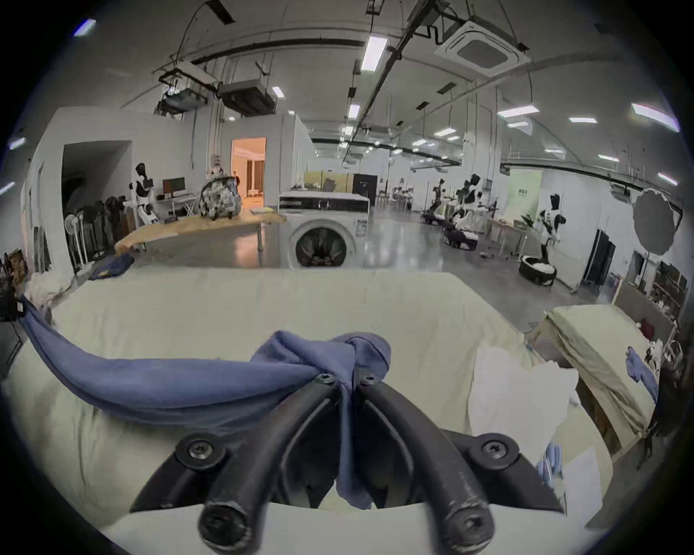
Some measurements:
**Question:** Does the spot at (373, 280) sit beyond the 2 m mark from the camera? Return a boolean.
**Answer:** False

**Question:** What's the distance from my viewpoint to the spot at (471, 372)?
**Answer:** Roughly 0.39 m.

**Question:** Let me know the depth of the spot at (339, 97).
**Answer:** Roughly 5.29 m.

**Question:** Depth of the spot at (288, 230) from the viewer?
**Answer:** Roughly 1.29 m.

